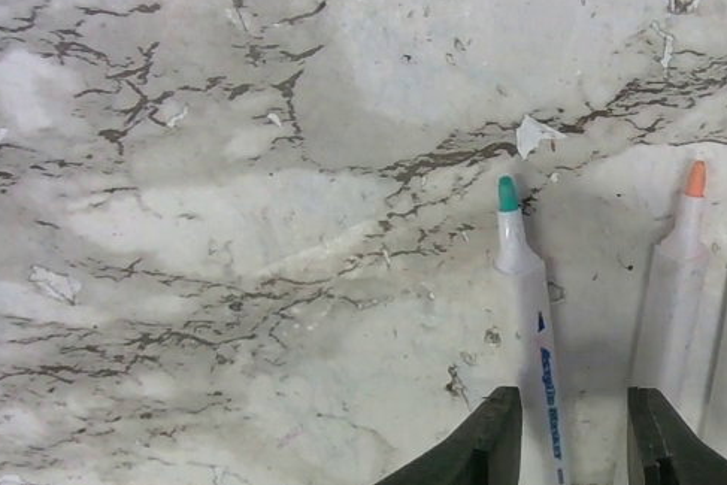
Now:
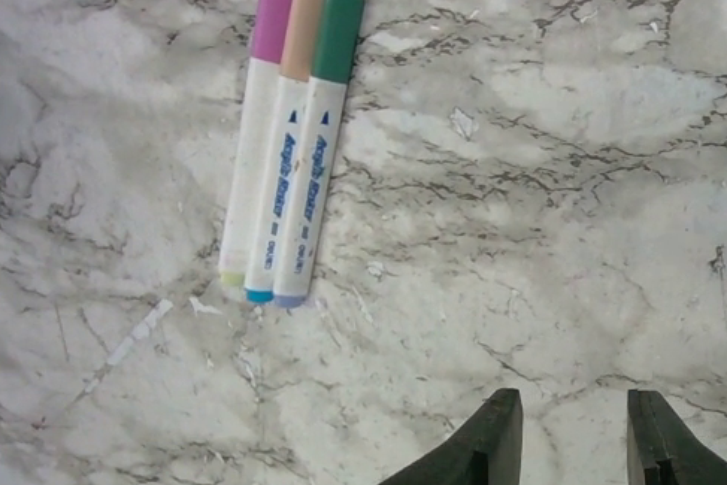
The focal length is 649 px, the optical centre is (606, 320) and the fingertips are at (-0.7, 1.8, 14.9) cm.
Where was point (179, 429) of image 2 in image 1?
out of view
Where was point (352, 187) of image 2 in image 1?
out of view
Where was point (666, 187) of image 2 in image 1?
[362, 313]
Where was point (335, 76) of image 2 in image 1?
out of view
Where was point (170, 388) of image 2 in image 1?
out of view
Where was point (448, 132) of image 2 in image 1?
[37, 298]
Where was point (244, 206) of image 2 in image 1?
out of view
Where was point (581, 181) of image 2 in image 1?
[251, 326]
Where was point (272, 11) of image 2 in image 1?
out of view
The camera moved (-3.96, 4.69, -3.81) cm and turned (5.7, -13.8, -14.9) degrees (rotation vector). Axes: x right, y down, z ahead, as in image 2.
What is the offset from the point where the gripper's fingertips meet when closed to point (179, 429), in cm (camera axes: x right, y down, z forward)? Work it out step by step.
Match in image 1: out of view, so can't triangulate
Depth ≈ 31.5 cm
Right of the camera ≈ -21.0 cm
Down from the camera ≈ 5.3 cm
From the fingertips = (right, down, depth) - fingertips = (-21.0, 5.3, 31.5) - (-0.7, 1.8, 14.9) = (-20.3, 3.5, 16.6) cm
Would closing now pinch that exact spot? no
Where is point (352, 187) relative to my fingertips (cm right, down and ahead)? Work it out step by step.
Match in image 1: out of view, so can't triangulate
Depth ≈ 24.4 cm
Right of the camera = (x - centre x) × depth / focal length = (352 - 606) × 24.4 / 649 = -9.5 cm
Down from the camera = (y - centre y) × depth / focal length = (187 - 320) × 24.4 / 649 = -5.0 cm
From the fingertips = (right, down, depth) - fingertips = (-9.5, -5.0, 24.4) - (-0.7, 1.8, 14.9) = (-8.8, -6.8, 9.5) cm
Would closing now pinch that exact spot? no
